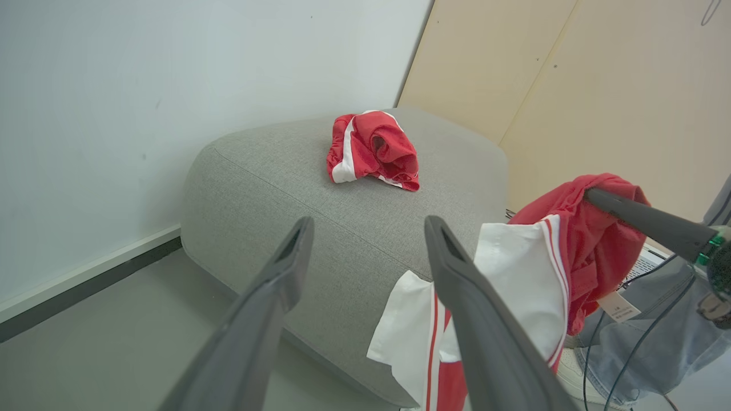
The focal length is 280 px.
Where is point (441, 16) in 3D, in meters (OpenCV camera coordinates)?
(0.323, -0.854, 1.148)

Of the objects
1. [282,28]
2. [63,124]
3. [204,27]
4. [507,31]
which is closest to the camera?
[63,124]

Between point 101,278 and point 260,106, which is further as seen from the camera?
point 260,106

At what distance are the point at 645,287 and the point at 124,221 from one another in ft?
3.96

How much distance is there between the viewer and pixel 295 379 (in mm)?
532

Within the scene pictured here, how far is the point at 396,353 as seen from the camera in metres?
0.37

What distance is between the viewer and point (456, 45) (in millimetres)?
1173

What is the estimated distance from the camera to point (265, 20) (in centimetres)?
60.3

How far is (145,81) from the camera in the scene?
44.9 cm

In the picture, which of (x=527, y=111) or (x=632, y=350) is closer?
(x=632, y=350)

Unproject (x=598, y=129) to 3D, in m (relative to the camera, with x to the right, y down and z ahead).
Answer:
(0.963, -0.368, 1.106)

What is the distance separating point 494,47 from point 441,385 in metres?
1.29

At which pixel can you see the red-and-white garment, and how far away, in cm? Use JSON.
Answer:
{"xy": [594, 245], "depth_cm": 24.5}

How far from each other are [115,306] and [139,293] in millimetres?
46

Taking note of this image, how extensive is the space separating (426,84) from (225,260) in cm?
119.1

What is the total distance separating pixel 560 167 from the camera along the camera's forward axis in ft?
4.01

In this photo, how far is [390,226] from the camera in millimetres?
432

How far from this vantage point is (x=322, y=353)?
1.582 ft
